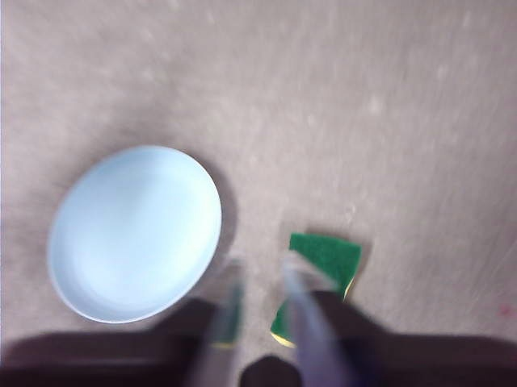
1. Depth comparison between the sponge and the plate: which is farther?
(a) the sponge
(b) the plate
b
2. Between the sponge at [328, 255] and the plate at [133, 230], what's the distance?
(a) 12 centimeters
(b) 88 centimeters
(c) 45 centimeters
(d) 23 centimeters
d
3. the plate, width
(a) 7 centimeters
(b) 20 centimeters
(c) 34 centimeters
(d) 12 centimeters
b
